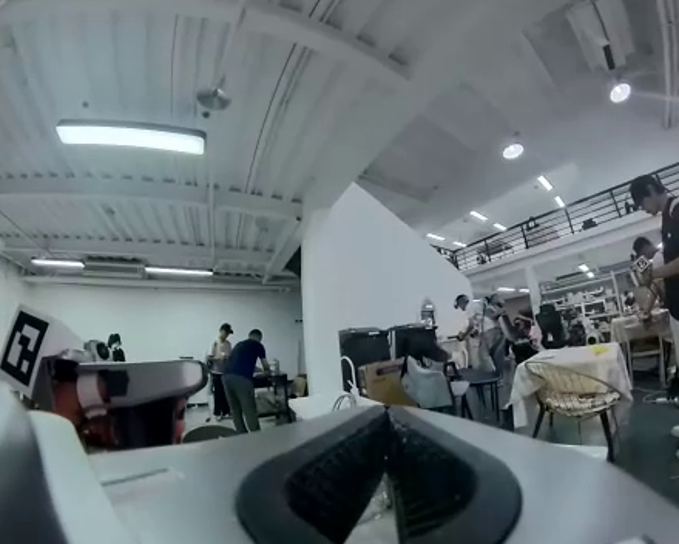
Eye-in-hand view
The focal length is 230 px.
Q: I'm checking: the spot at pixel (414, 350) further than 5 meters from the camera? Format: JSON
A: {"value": false}
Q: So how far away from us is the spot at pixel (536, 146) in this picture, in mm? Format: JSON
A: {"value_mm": 4642}
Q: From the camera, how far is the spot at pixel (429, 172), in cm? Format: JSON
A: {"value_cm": 668.9}
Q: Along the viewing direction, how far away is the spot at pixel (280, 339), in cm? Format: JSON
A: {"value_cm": 515.6}
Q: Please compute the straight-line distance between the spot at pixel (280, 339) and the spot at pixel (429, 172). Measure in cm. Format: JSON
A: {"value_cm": 639.5}
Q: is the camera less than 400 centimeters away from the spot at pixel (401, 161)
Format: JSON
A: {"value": false}
